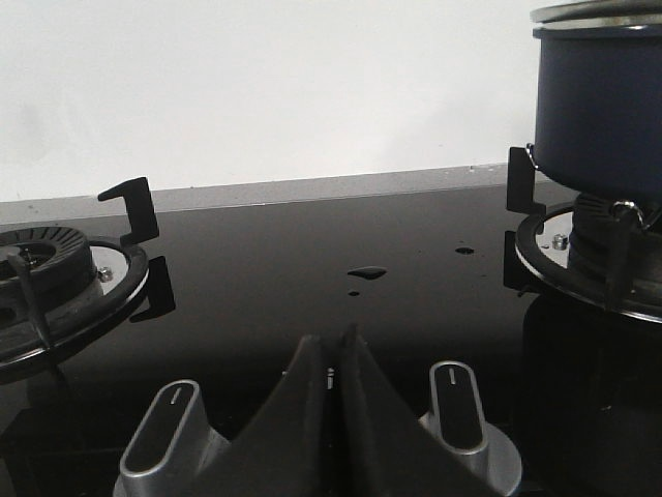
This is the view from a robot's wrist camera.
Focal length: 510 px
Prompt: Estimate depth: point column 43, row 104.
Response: approximately 0.560 metres

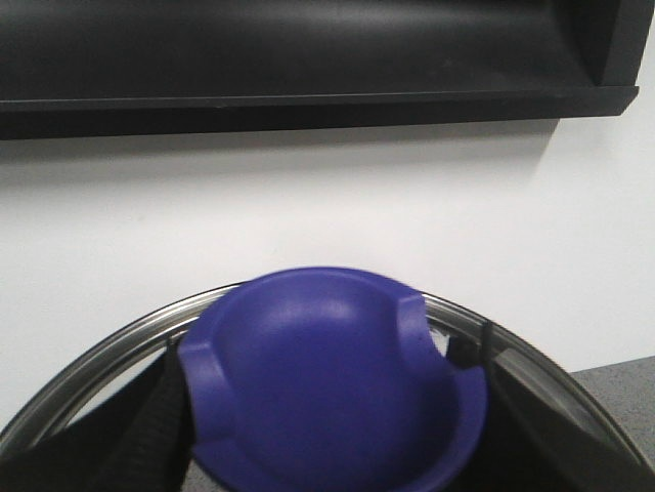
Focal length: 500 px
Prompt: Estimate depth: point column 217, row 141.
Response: approximately 0.388 metres

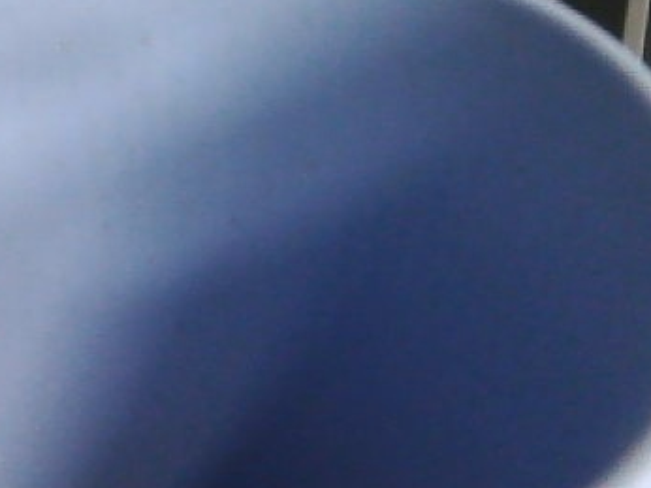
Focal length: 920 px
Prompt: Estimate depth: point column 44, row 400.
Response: approximately 0.122 metres

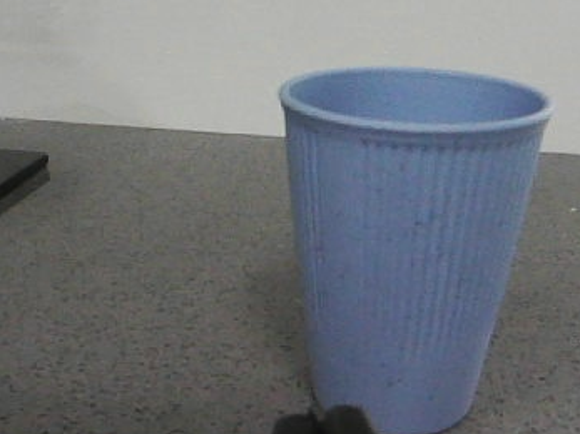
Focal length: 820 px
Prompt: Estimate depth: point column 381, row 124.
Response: approximately 0.214 metres

